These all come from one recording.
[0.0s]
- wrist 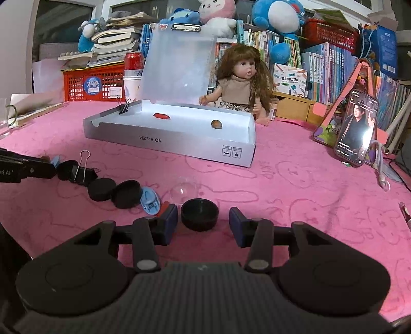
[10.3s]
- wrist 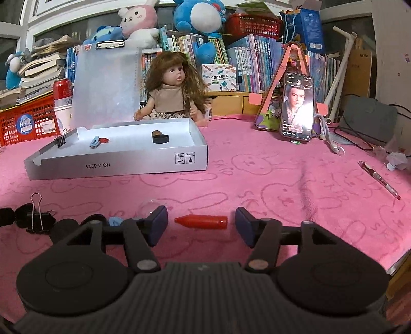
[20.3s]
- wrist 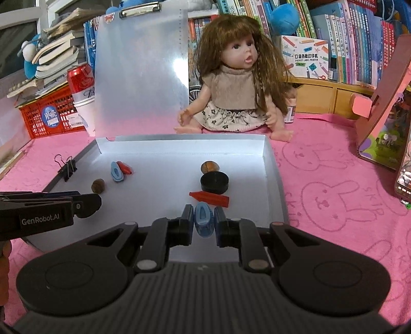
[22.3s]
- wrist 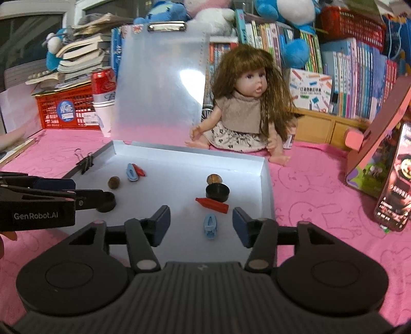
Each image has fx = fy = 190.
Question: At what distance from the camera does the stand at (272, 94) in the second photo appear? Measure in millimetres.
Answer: 460 millimeters

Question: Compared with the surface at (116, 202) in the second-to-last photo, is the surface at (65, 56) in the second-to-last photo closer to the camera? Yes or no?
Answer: No

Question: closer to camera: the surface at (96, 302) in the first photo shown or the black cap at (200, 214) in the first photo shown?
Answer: The surface at (96, 302) in the first photo shown

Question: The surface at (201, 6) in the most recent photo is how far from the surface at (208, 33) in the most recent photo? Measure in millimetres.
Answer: 140 millimeters

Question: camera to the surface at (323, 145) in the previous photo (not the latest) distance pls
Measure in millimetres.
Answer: 295 millimeters

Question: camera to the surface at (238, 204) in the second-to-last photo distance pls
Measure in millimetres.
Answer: 207 millimeters

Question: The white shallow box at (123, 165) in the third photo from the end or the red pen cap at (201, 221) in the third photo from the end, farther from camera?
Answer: The white shallow box

